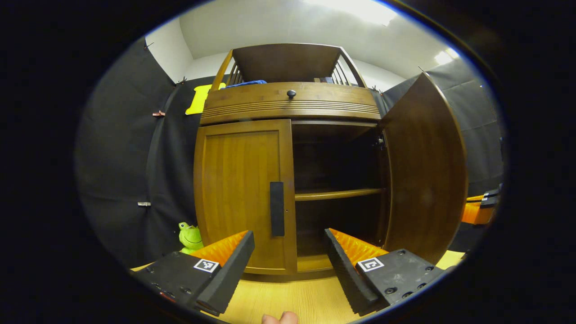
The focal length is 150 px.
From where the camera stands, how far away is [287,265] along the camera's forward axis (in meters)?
0.328

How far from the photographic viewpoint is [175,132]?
777 millimetres

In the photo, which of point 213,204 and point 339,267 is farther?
point 213,204

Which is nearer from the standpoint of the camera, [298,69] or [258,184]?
[258,184]

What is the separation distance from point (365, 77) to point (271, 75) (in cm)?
118.4

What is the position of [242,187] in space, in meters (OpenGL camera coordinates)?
(-0.116, -0.070, -0.356)

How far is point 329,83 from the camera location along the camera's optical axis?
0.409 meters

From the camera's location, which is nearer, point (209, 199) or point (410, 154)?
point (410, 154)

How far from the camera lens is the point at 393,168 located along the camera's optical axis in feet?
1.031

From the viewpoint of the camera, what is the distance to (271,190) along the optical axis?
320 mm

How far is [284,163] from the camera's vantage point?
36.4 cm

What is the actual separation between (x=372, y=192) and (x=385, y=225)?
13.0 centimetres

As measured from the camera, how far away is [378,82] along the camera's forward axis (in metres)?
1.190

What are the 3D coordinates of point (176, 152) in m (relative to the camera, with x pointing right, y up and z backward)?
(-0.751, 0.088, -0.767)

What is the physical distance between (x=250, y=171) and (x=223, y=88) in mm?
381

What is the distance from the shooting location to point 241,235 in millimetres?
129

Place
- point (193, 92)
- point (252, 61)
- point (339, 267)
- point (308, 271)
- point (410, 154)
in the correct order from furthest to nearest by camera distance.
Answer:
point (193, 92) > point (252, 61) > point (308, 271) > point (410, 154) > point (339, 267)

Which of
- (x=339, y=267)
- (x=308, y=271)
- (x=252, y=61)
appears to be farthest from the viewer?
(x=252, y=61)

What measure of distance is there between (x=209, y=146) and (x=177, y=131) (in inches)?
28.51

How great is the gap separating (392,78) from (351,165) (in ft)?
5.980

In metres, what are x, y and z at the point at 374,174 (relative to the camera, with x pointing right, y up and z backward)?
(0.291, -0.042, -0.418)

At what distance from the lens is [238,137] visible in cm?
37.3

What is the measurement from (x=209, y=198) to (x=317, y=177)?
553mm
